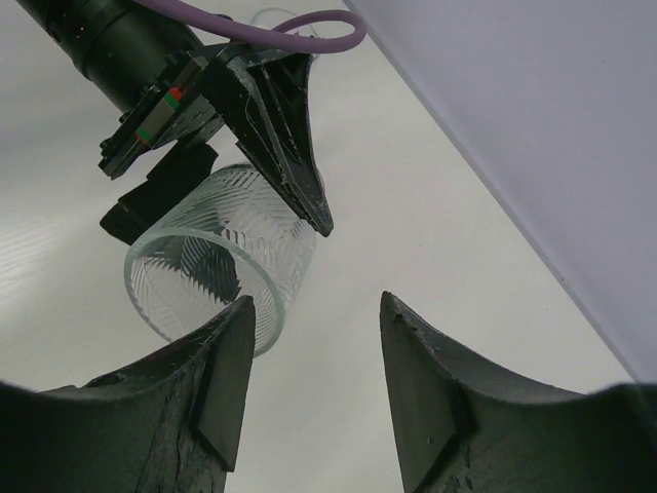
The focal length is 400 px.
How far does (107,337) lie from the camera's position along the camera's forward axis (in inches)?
12.81

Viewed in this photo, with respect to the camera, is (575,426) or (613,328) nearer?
(575,426)

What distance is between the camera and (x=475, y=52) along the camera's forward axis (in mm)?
521

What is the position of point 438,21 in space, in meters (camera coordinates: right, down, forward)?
(0.149, -0.308, 0.537)

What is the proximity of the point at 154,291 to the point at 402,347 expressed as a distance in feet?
0.379

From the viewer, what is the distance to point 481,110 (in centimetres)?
55.2

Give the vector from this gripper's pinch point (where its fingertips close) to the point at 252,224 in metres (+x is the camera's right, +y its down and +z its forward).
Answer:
(-0.029, -0.031, 0.021)

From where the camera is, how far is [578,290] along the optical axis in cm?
56.6

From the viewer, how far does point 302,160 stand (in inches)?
7.55

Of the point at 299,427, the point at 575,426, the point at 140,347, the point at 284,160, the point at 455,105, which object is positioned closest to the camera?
the point at 575,426

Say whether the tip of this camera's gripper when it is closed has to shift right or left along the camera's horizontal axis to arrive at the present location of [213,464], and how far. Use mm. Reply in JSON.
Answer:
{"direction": "left", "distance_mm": 23}

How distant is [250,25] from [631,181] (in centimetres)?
49.1

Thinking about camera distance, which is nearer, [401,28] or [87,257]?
[87,257]

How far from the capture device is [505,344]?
1.561 feet

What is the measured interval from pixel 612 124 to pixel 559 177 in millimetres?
87

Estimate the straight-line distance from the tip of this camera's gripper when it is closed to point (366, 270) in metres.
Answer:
0.295

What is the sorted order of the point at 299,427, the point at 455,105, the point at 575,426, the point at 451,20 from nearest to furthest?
1. the point at 575,426
2. the point at 299,427
3. the point at 451,20
4. the point at 455,105

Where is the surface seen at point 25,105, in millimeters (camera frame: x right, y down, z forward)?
(-279, -133, 365)

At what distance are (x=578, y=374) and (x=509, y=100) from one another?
0.361m

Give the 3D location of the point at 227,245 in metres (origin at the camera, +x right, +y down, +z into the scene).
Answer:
(-0.039, -0.002, 0.157)

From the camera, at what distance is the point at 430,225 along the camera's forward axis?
49.8 cm

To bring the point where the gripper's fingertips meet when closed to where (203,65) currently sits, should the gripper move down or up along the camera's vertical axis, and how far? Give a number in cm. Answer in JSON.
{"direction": "up", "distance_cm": 9.6}

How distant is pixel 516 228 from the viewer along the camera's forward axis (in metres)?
0.555

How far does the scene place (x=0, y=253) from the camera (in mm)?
318

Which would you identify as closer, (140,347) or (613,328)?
(140,347)

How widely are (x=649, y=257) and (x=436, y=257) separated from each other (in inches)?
10.35

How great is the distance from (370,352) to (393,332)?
29.9 cm
